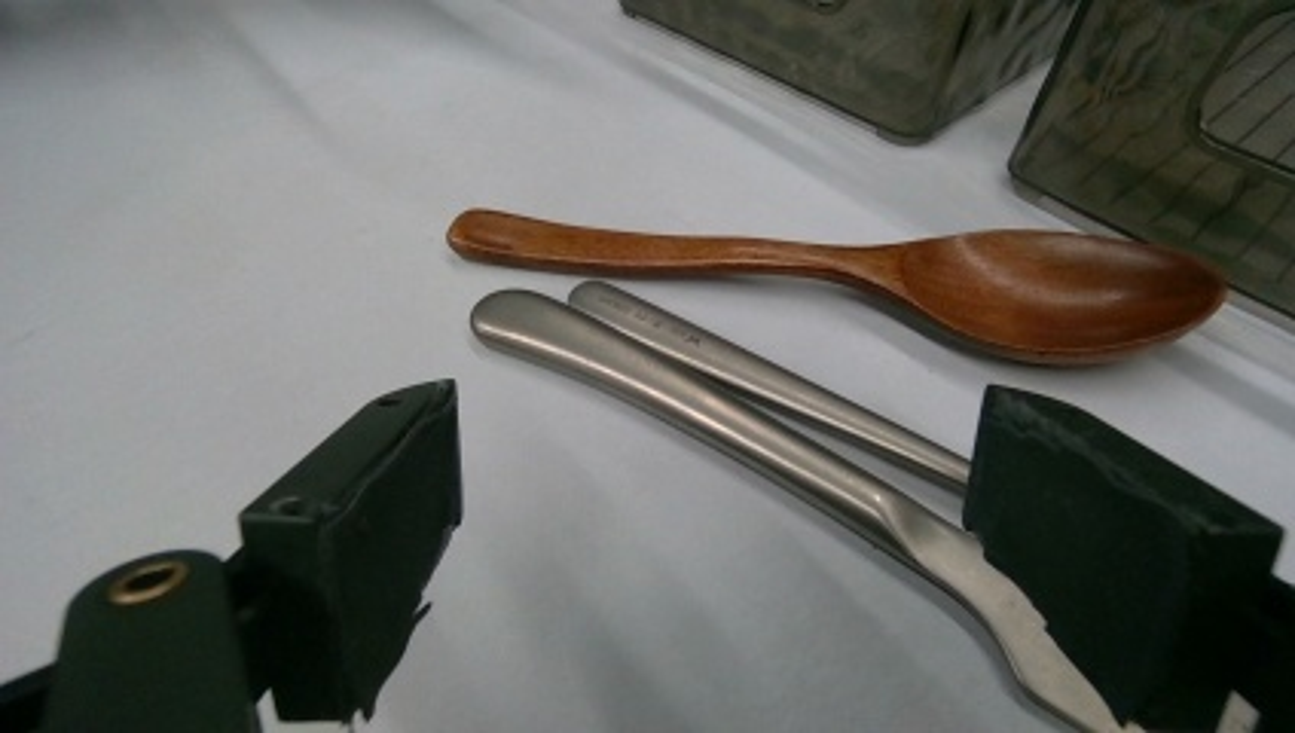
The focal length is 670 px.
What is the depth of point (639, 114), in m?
0.226
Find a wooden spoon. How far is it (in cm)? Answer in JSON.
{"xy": [856, 267], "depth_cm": 16.0}
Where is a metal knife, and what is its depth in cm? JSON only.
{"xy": [688, 380], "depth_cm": 14.8}
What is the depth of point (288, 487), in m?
0.065
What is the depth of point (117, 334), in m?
0.173
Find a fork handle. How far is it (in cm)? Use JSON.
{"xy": [765, 364], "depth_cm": 15.1}
